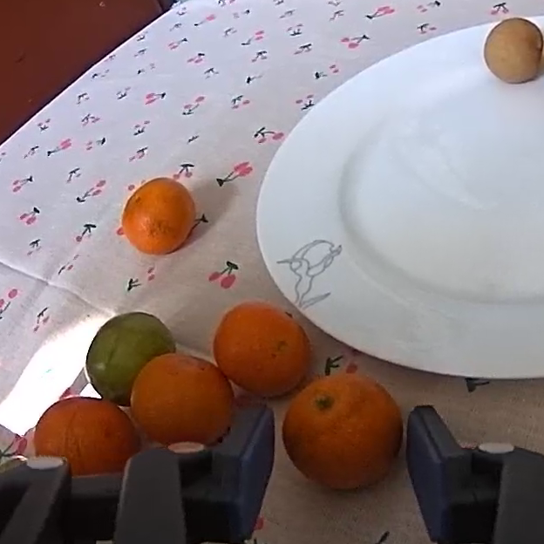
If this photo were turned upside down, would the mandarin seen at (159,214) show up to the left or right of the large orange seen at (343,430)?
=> right
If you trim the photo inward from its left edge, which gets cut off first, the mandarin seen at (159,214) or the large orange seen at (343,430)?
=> the mandarin
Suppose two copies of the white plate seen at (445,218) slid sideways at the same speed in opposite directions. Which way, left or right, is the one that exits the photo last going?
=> left
